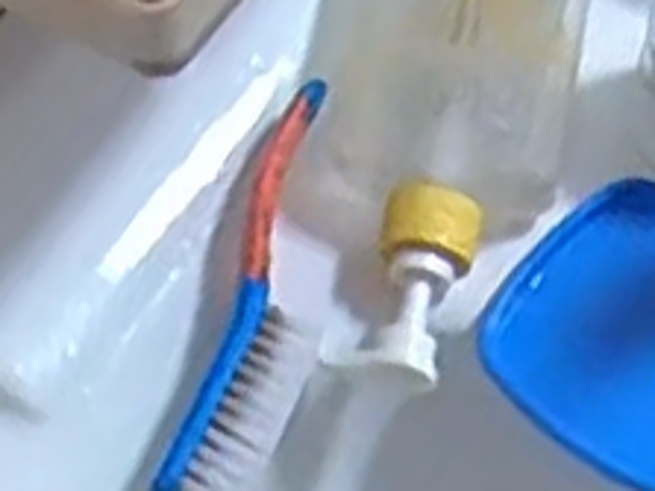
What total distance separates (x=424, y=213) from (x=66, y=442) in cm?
12.8

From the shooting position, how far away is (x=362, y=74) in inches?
21.49

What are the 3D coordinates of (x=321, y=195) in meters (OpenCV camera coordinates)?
(-0.002, -0.016, 0.545)

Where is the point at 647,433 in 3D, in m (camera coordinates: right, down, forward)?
(0.097, 0.057, 0.501)

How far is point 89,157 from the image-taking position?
54.3 cm

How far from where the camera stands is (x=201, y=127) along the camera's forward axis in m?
0.560

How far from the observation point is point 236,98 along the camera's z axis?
566 millimetres

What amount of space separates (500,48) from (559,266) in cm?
7.4

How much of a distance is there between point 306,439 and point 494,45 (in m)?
0.144

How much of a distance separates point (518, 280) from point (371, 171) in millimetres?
59

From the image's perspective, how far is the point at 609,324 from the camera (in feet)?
1.680

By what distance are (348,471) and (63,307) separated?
11.0 centimetres

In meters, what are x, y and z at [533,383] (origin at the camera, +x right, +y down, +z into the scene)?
(0.063, 0.042, 0.509)

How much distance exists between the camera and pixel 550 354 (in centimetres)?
51.0

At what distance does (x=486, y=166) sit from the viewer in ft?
1.708

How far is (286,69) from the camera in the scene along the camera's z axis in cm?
56.3

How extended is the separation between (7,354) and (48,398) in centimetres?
1.8

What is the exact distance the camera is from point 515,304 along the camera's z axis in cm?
51.3
